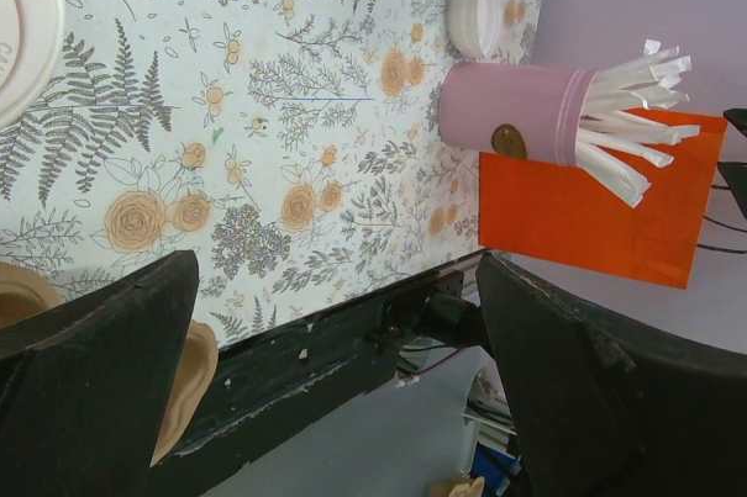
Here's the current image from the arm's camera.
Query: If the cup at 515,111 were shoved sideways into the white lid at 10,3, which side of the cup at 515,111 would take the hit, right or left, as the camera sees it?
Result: left
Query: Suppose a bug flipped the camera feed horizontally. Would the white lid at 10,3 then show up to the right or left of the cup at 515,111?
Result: right
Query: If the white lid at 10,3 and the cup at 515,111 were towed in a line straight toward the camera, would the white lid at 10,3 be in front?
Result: yes
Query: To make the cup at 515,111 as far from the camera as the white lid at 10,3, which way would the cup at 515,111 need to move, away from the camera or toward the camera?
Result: toward the camera
